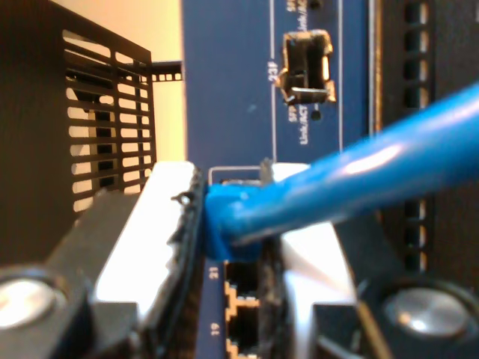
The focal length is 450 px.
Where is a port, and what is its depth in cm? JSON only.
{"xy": [304, 82], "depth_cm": 10.4}
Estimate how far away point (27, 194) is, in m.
0.288
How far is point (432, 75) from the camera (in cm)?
9.0
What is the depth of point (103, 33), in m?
0.398
